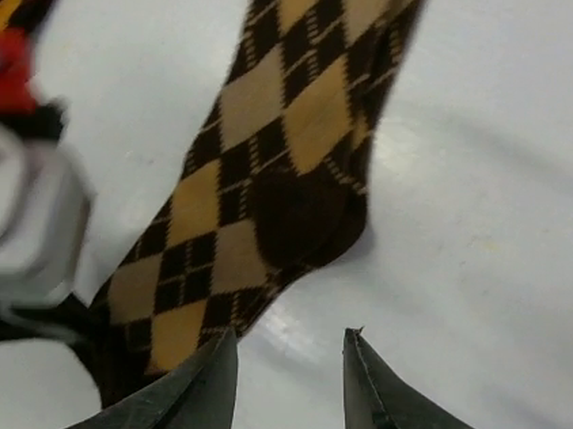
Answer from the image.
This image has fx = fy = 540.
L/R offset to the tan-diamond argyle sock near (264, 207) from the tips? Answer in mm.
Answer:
left 17mm
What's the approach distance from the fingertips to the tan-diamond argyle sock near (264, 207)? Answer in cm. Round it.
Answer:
roughly 12cm
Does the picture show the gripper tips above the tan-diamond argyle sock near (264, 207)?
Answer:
no
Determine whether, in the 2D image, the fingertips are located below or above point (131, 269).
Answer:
below
